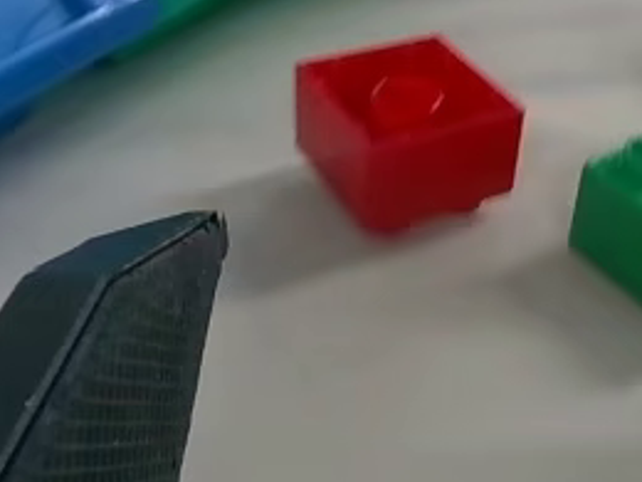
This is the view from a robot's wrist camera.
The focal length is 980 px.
Query: Looking at this photo, is the surface at 448,367 or the surface at 413,233 farther from where the picture was taken?
Result: The surface at 413,233 is further away.
Query: Looking at this photo, is the surface at 65,423 or the surface at 369,105 farther from where the picture was taken?
Result: The surface at 369,105 is further away.
Query: Looking at this photo, is the surface at 179,344 or the surface at 413,164 farther from where the picture was taken?
Result: The surface at 413,164 is further away.
Query: I want to know how far the surface at 129,25 is from the camera.
Result: The surface at 129,25 sits about 7.3 inches away.
Query: What is the direct line distance between the surface at 179,344 and the surface at 413,233?
Result: Approximately 3.9 inches.
Query: Work out how far the surface at 448,367 is from the surface at 369,105.
Result: About 2.2 inches.
